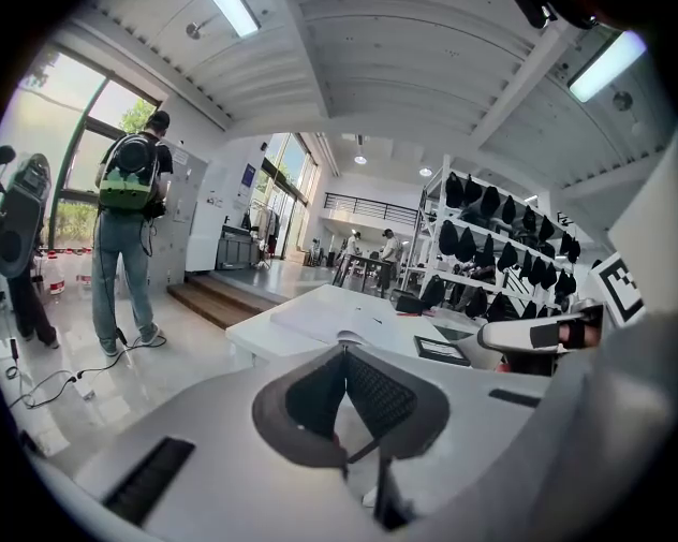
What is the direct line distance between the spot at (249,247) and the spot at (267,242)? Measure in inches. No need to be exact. 31 in
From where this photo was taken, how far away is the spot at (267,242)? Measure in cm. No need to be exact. 370 cm
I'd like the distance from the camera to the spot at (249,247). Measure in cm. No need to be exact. 296 cm
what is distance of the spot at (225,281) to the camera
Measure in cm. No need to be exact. 211 cm
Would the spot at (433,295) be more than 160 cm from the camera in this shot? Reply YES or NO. NO
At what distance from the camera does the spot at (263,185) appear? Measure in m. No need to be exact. 3.67 m
